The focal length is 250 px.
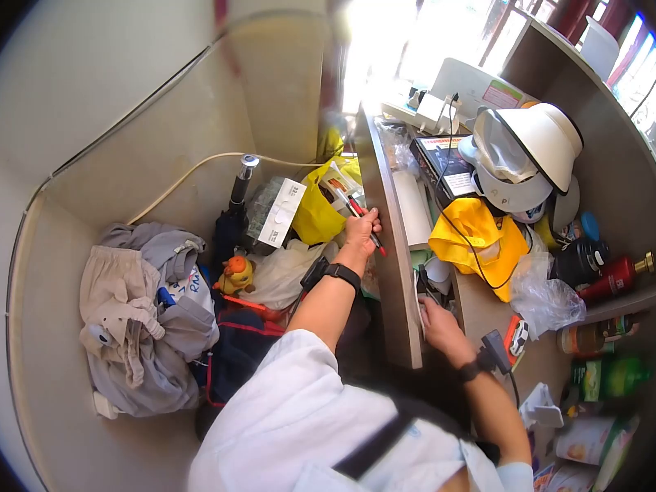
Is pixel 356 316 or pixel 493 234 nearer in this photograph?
pixel 493 234

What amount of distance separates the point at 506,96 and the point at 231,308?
40.82 inches

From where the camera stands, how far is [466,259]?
392 millimetres

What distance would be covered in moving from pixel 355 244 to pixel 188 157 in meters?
0.404

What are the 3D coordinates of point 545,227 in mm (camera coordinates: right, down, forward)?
(507, -47, 424)

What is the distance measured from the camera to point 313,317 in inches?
13.84

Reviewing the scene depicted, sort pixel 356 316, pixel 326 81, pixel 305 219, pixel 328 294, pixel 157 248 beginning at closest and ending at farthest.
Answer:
pixel 328 294, pixel 157 248, pixel 326 81, pixel 305 219, pixel 356 316

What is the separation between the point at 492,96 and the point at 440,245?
0.448 m

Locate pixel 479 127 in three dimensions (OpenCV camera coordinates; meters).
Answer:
(0.306, -0.244, 0.404)

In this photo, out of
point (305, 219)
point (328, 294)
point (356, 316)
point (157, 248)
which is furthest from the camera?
point (356, 316)

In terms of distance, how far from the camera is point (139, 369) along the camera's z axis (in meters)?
0.302

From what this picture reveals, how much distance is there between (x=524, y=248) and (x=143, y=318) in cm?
70.9

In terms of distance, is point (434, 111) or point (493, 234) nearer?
point (493, 234)

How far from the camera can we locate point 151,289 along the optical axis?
374mm

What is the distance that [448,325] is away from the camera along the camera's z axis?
1.178ft

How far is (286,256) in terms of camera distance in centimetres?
81.2

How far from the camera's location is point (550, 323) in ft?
0.980

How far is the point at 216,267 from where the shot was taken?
0.784m

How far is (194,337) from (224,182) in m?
0.415

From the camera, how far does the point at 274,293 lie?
0.852 meters

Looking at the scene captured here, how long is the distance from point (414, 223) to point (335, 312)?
0.254m

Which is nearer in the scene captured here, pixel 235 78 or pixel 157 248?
pixel 157 248

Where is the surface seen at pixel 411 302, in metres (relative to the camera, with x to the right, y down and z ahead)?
(0.141, 0.095, 0.404)
